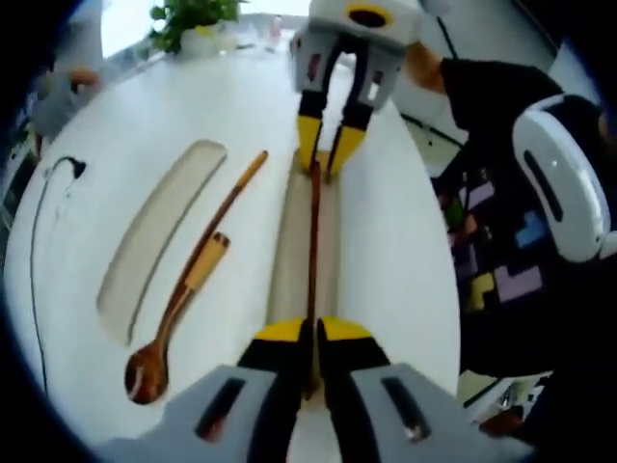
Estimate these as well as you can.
Prompt: Check whether the brown wooden spoon located at x=178, y=305 lies at a greater depth than the dark brown chopstick located at x=312, y=241.
A. Yes
B. No
Response: B. No

Prompt: does point x=196, y=197 sit closer to the lens than point x=402, y=158 does
A. No
B. Yes
Response: B. Yes

Prompt: I want to know how far the brown wooden spoon located at x=178, y=305 is from the dark brown chopstick located at x=312, y=241.
A. 12.5cm
B. 21.1cm
C. 60.0cm
D. 35.6cm
Response: A. 12.5cm

Prompt: please estimate depth for the white table located at x=405, y=241
A. 31.2cm
B. 20.2cm
Response: B. 20.2cm

Prompt: Camera distance of point x=364, y=85?
A. 58.2cm
B. 26.8cm
C. 12.4cm
Response: C. 12.4cm

Prompt: What's the 3D distance point x=196, y=197 to the white table located at x=405, y=241?
A. 10.9cm
B. 46.3cm
C. 22.4cm
D. 5.3cm
Response: C. 22.4cm

Prompt: What's the distance to point x=178, y=364 from the camera position?
A. 10.5cm
B. 6.4cm
Response: A. 10.5cm

Prompt: What distance separates point x=234, y=198 from the camera?
A. 18.4cm
B. 33.1cm
C. 10.2cm
Response: A. 18.4cm

